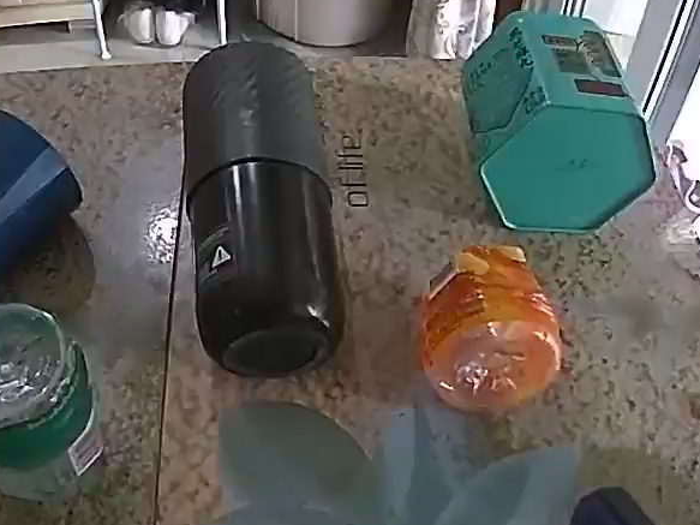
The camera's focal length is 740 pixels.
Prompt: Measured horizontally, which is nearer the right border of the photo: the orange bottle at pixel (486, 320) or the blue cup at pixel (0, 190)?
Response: The orange bottle.

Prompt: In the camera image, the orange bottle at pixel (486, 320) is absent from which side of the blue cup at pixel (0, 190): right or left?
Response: Left.

